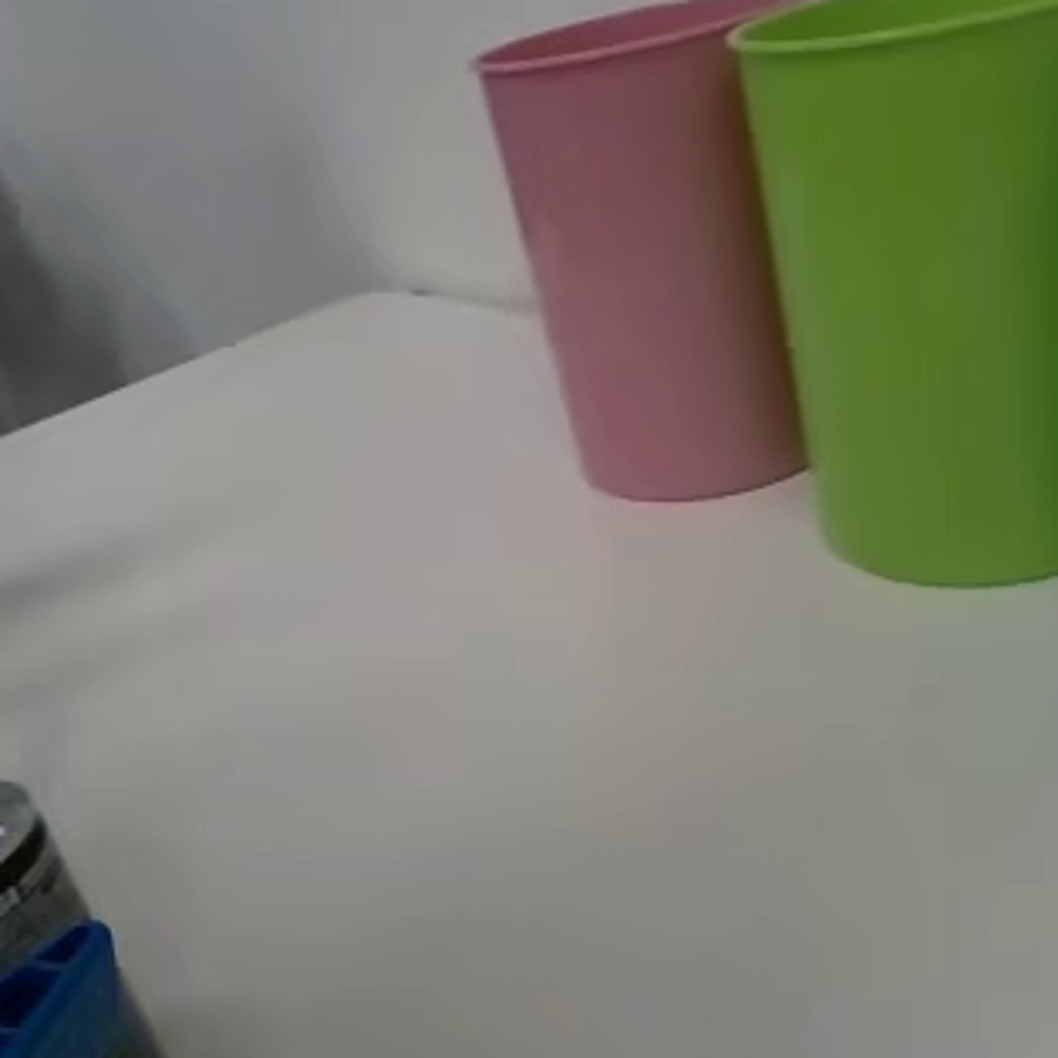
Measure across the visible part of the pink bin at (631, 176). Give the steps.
Actual size ≈ 26.8 cm
Opposite edges: (628, 11), (739, 490)
Apparent size = √((739 - 628)² + (490 - 11)²) = 492 px
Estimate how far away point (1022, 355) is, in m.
0.494
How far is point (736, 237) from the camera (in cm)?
61.1
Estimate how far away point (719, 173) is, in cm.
59.7
